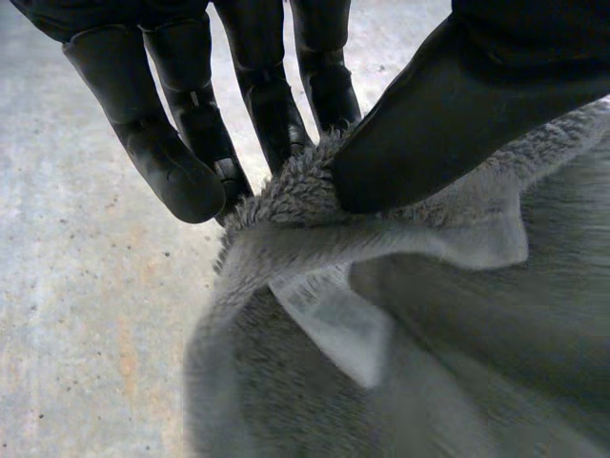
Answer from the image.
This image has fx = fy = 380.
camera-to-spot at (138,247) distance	59.0 centimeters.
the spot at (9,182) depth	64.5 centimeters.
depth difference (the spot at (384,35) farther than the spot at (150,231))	32.8 centimeters.
